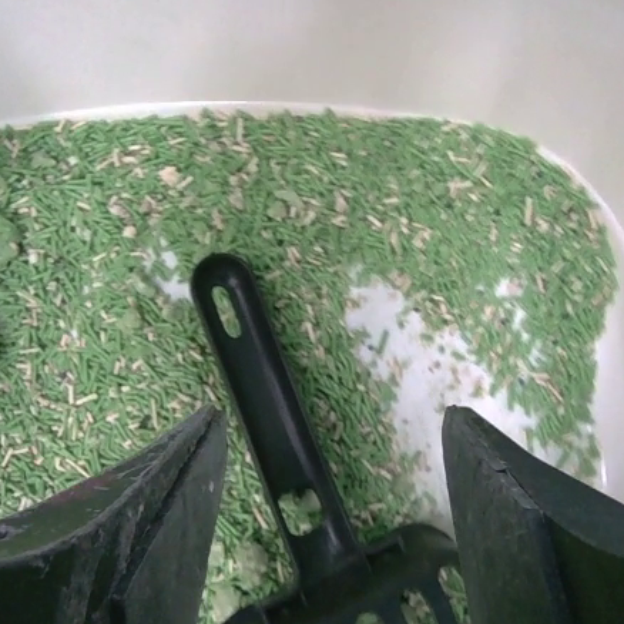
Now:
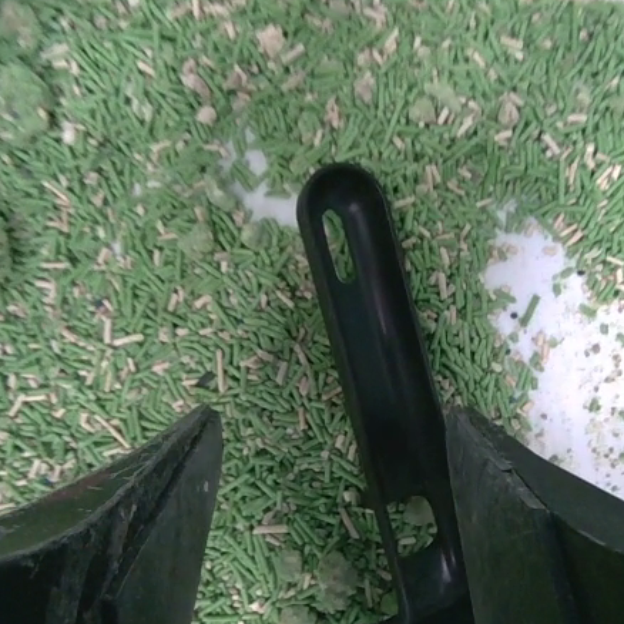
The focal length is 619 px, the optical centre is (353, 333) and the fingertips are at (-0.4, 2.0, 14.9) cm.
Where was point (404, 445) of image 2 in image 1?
[290, 453]
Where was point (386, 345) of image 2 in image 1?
[269, 380]
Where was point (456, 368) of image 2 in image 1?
[328, 391]
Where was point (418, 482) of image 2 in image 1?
[302, 479]
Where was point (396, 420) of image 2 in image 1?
[283, 435]
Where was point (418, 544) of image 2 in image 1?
[312, 528]
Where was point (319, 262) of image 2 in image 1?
[207, 325]
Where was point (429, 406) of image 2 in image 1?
[301, 423]
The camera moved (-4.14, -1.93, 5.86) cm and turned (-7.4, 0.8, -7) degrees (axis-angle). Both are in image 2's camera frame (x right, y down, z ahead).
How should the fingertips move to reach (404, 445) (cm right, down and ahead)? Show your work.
Match in image 1: (290, 453)
Lens distortion: small
Corrected for the turn = (290, 453) rotated by (7.4, -0.8, 7) degrees = (273, 363)
Disparity in x = 273 - 404 = -131 px
Pixels from centre = 273 - 353 = -80 px
Depth = (focal length * move right - pixels from centre * move ahead) / disparity = (619 * (-4.14) - (-80) * 5.86) / (-131) = (-2562.66 - (-468.8)) / (-131) = -2093.86 / (-131) = 16.0 cm
Right of the camera = (x - centre x) * depth / focal length = (404 - 353) * 16.0 / 619 = 1.3 cm
Down from the camera = (y - centre y) * depth / focal length = (445 - 333) * 16.0 / 619 = 2.9 cm
Offset = (right, down, depth) - fingertips = (1.3, 2.9, 16.0) - (-0.4, 2.0, 14.9) = (1.7, 0.9, 1.1) cm
Between the fingers? maybe
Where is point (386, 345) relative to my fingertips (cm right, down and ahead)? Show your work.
Match in image 1: (269, 380)
Lens distortion: small
Corrected for the turn = (269, 380) rotated by (7.4, -0.8, 7) degrees = (260, 289)
Disparity in x = 260 - 386 = -126 px
Pixels from centre = 260 - 353 = -93 px
Depth = (focal length * move right - pixels from centre * move ahead) / disparity = (619 * (-4.14) - (-93) * 5.86) / (-126) = (-2562.66 - (-544.98)) / (-126) = -2017.68 / (-126) = 16.0 cm
Right of the camera = (x - centre x) * depth / focal length = (386 - 353) * 16.0 / 619 = 0.9 cm
Down from the camera = (y - centre y) * depth / focal length = (345 - 333) * 16.0 / 619 = 0.3 cm
Offset = (right, down, depth) - fingertips = (0.9, 0.3, 16.0) - (-0.4, 2.0, 14.9) = (1.3, -1.7, 1.1) cm
Between the fingers? no
